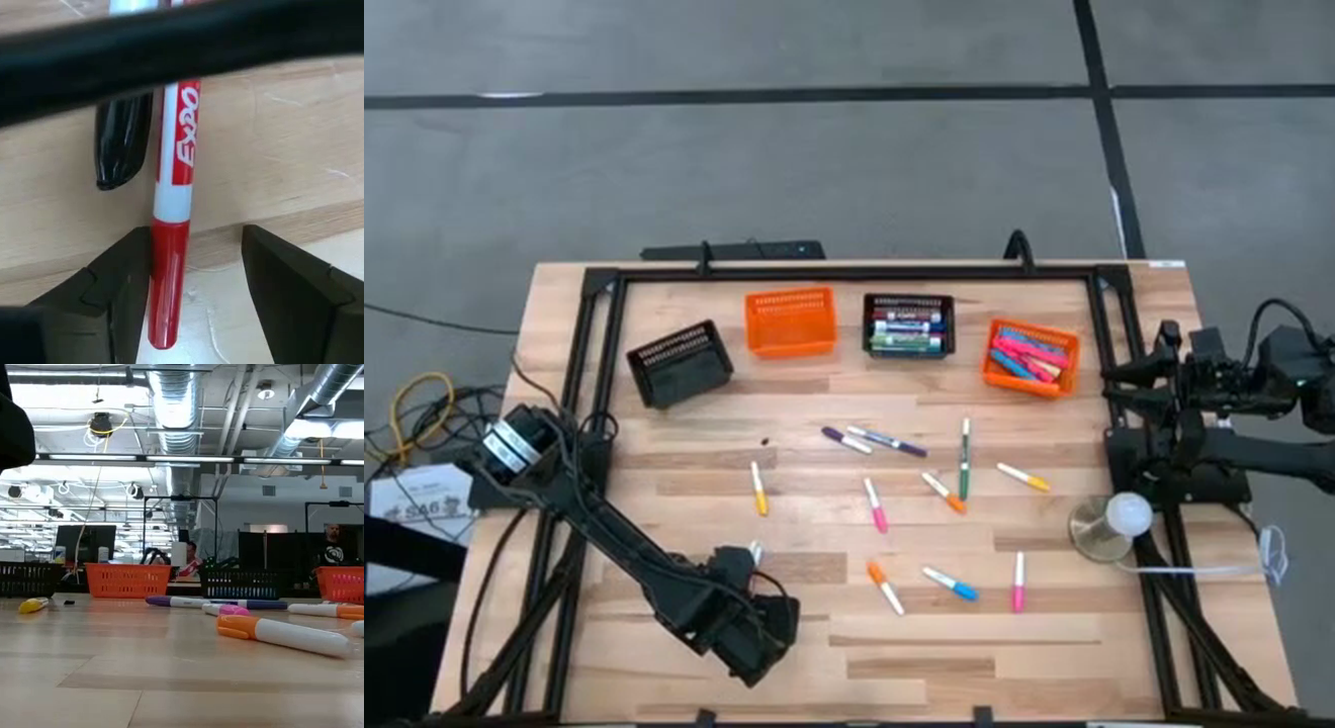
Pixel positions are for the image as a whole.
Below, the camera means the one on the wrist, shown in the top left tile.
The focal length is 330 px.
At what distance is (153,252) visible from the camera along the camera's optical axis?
0.310 ft

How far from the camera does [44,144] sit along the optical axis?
0.086 meters

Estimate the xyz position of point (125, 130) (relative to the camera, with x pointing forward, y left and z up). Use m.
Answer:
(0.085, 0.015, 0.013)

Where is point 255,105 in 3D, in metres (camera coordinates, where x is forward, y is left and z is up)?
(0.092, -0.020, 0.021)

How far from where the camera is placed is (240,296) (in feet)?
0.356

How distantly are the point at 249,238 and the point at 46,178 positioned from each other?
61 mm

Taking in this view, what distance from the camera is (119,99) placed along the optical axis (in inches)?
3.30

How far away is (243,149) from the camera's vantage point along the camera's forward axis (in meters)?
0.095

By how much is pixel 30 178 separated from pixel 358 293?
0.082 meters

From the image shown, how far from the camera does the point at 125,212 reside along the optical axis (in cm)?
9.5

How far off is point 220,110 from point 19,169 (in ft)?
0.187

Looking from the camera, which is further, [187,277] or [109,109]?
[187,277]

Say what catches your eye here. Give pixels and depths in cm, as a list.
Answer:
- black marker [121, 142]: 8.6 cm
- red marker [174, 182]: 8.7 cm

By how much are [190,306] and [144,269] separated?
0.094ft

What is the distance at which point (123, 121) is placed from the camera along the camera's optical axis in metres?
0.084

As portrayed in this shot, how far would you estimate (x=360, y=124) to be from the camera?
0.323 ft
